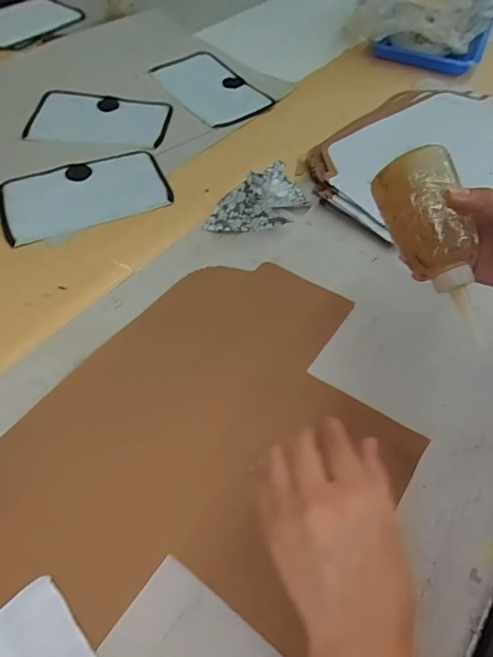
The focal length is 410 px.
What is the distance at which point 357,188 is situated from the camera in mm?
752

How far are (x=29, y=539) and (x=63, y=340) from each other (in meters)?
0.192

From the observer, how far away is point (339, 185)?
74.7cm

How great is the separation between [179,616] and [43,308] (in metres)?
0.334

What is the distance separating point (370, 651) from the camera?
205 mm

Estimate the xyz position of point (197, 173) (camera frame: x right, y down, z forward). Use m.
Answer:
(-0.073, -0.229, 0.597)

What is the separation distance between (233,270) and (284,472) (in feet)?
0.978

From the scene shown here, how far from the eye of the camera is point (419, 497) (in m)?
0.347

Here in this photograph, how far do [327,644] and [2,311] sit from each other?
0.439m

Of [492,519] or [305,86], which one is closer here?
[492,519]

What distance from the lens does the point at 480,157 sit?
2.860ft

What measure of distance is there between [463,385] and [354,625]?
0.268 m

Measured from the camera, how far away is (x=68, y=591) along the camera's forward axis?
1.055 feet

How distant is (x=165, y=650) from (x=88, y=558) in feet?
0.316

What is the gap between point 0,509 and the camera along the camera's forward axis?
13.34 inches

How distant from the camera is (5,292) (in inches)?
18.53

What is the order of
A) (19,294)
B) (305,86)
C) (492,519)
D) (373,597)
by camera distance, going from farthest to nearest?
(305,86)
(19,294)
(492,519)
(373,597)

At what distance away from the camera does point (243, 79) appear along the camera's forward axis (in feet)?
2.482

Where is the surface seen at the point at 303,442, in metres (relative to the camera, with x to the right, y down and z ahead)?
(0.037, 0.074, 0.261)

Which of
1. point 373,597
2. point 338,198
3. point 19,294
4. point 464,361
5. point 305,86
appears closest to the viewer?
point 373,597

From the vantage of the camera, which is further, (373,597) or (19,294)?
(19,294)

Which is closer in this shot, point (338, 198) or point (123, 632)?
point (123, 632)

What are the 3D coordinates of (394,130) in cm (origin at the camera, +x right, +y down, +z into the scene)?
(24.3, -32.5, 66.8)
